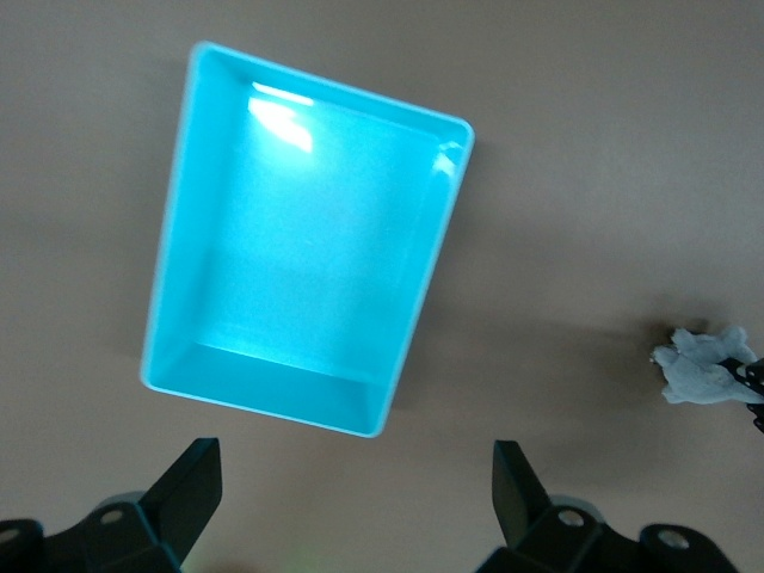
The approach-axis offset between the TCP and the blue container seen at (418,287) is 288mm.
